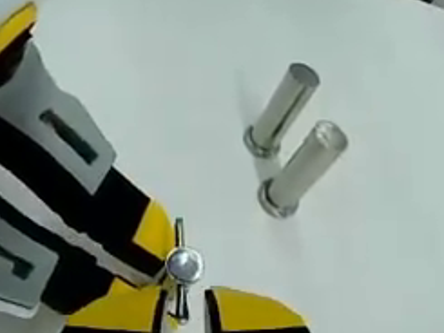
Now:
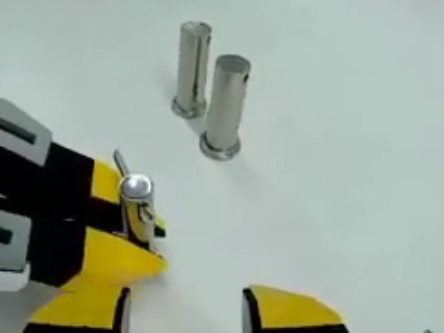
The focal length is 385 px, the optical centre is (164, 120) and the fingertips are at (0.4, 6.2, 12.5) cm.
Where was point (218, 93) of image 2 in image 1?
[303, 157]
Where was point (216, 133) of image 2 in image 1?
[281, 189]
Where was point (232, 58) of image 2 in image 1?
[332, 129]
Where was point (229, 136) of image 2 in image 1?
[291, 197]
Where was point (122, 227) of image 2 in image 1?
[155, 281]
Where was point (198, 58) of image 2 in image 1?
[294, 105]
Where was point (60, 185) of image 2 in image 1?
[105, 217]
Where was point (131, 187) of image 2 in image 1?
[179, 263]
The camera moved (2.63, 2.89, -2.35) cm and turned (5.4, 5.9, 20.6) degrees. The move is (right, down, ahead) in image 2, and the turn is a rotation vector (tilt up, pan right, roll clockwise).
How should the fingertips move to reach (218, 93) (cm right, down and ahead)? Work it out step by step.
In image 1: (303, 157)
Lens distortion: small
Corrected for the turn = (303, 157) rotated by (-5.4, -5.9, -20.6) degrees = (272, 148)
Parallax in y = 148 - 93 = 55 px
Pixels from centre = 148 - 120 = 28 px
Depth = (focal length * move down - pixels from centre * move ahead) / parallax = (385 * 2.89 - 28 * (-2.35)) / 55 = (1112.65 - (-65.8)) / 55 = 1178.45 / 55 = 21.4 cm
Right of the camera = (x - centre x) * depth / focal length = (218 - 164) * 21.4 / 385 = 3.0 cm
Down from the camera = (y - centre y) * depth / focal length = (93 - 120) * 21.4 / 385 = -1.5 cm
Offset = (right, down, depth) - fingertips = (3.0, -1.5, 21.4) - (0.4, 6.2, 12.5) = (2.6, -7.7, 8.9) cm
If I closed now, would that point be between the fingertips? no
